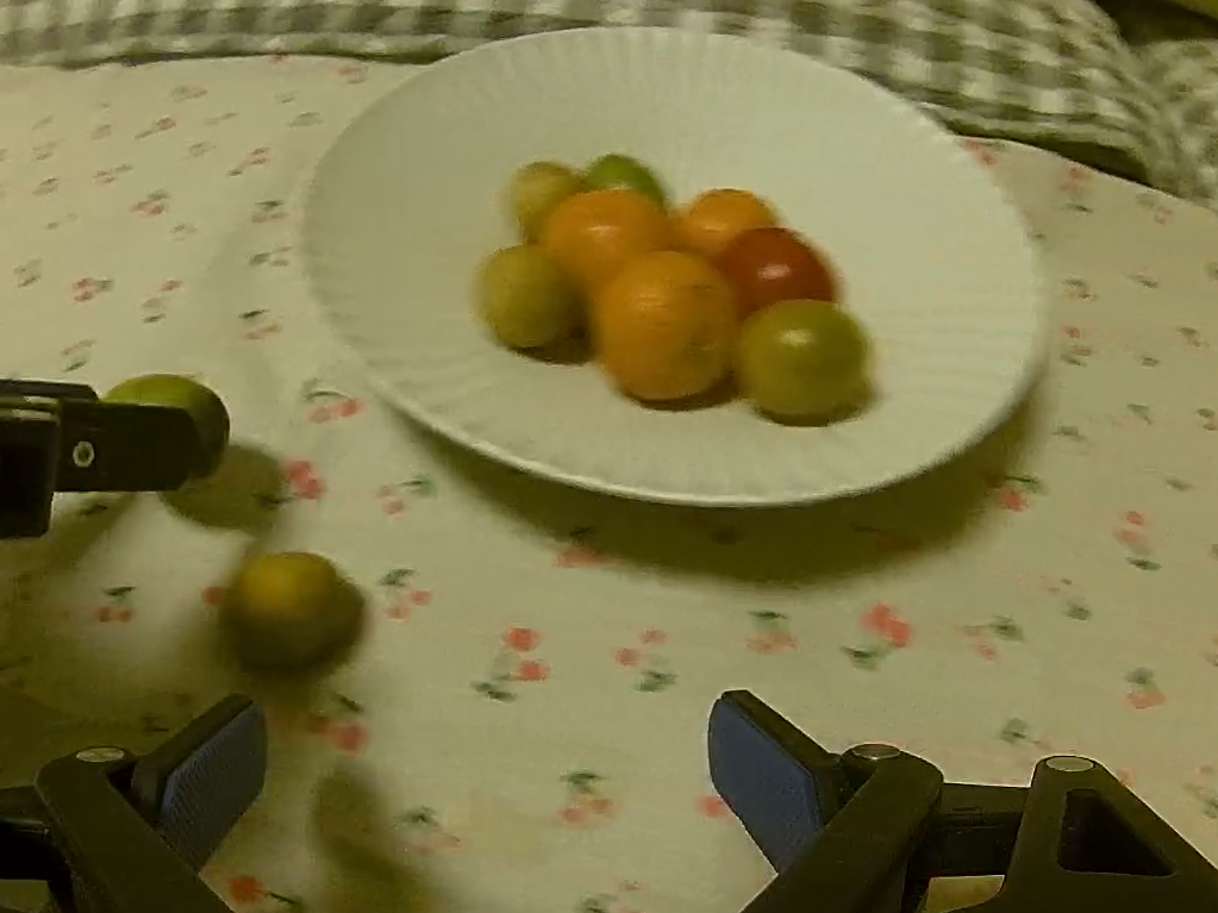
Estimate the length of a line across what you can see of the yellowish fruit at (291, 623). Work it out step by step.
Actual size ≈ 2.8 cm
Edges: (291, 551), (291, 674)
Apparent size = 674 − 551 = 123 px
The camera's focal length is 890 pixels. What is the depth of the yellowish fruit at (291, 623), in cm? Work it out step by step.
Distance from the camera = focal length × actual size ÷ apparent size = 890 × 2.8 ÷ 123 = 20.3 cm
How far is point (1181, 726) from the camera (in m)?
0.172
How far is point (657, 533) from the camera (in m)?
0.215
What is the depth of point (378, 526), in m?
0.224
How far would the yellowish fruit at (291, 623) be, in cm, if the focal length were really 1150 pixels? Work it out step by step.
Distance from the camera = focal length × actual size ÷ apparent size = 1150 × 2.8 ÷ 123 = 26.2 cm
